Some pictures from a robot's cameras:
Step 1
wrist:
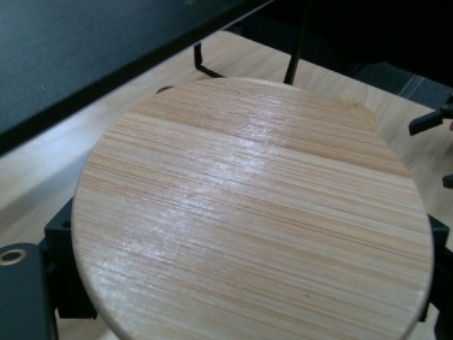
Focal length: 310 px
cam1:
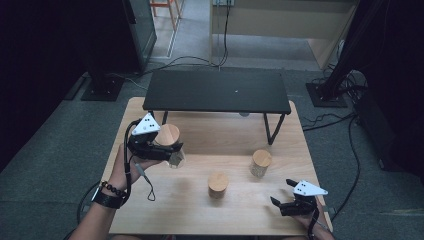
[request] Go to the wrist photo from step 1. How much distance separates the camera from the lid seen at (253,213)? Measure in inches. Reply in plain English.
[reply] The camera is 2.8 inches from the lid seen at (253,213).
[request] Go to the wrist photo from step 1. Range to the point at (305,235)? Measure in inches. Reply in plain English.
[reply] That's 2.7 inches.
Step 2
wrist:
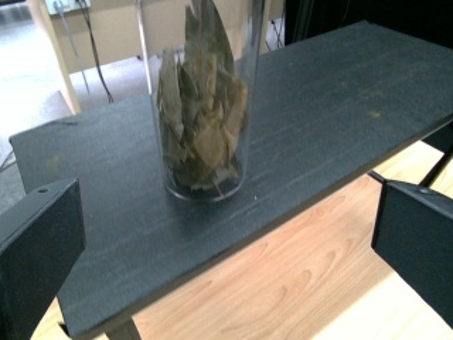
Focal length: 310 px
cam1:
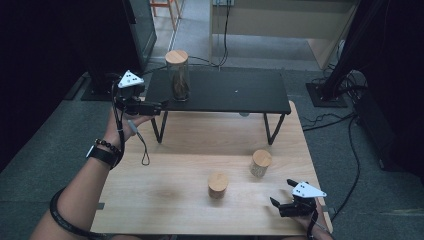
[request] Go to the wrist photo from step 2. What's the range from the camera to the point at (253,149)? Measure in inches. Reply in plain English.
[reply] I'd estimate 10.4 inches.
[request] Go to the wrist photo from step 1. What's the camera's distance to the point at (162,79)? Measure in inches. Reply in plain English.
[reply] I'd say 24.8 inches.
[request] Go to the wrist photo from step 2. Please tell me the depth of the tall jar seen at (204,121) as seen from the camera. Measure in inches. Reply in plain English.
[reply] Its depth is about 7.2 inches.
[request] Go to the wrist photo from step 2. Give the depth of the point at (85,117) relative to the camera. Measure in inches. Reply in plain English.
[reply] It's 11.7 inches away.
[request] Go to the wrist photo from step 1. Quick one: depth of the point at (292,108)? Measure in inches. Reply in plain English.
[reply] 3.7 inches from the camera.
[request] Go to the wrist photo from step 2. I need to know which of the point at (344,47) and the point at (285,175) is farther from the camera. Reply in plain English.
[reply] I'd go with the point at (344,47).
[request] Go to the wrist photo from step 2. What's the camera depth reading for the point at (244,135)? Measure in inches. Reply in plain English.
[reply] It's roughly 8.3 inches from the lens.
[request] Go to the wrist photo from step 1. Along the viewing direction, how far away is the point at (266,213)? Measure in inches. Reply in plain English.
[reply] Estimated at 2.8 inches.
